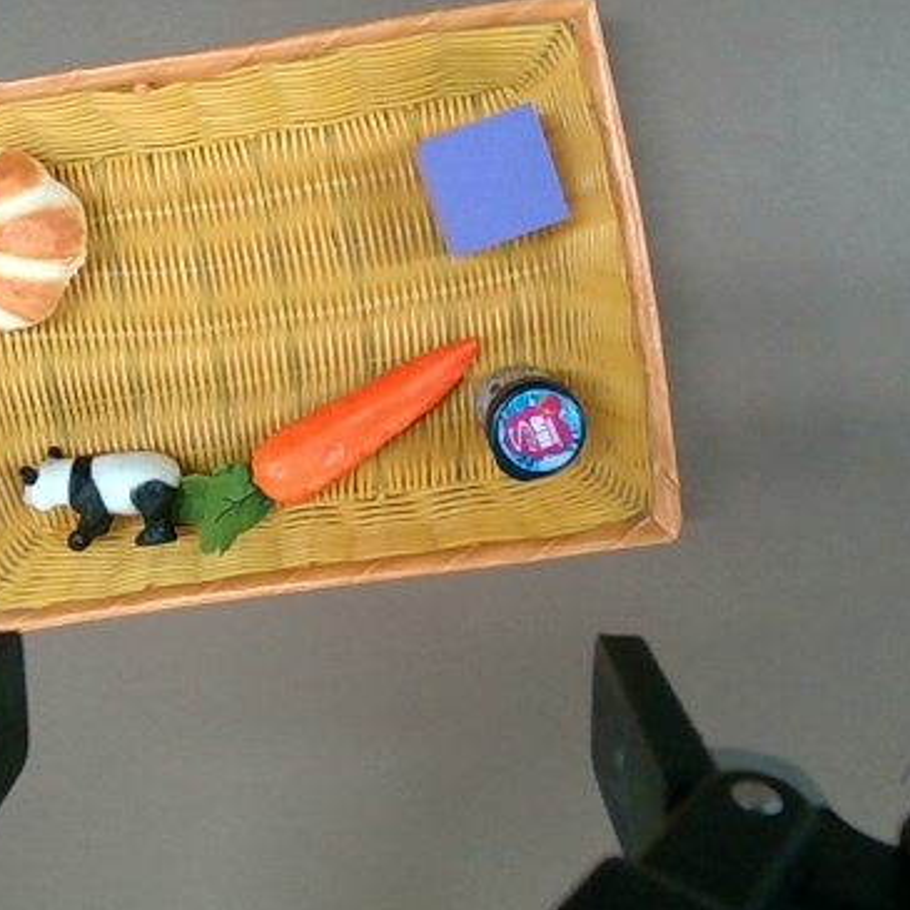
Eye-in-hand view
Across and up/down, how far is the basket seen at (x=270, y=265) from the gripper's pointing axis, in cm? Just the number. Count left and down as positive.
(4.6, -6.3)

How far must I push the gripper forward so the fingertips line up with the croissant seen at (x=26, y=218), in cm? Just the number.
34.3

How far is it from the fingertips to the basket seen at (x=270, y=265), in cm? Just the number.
40.0

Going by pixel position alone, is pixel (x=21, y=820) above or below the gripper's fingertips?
below

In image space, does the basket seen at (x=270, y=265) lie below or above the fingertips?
above

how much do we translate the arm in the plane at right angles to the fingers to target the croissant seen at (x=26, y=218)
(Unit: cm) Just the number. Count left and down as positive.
(16.8, -8.9)

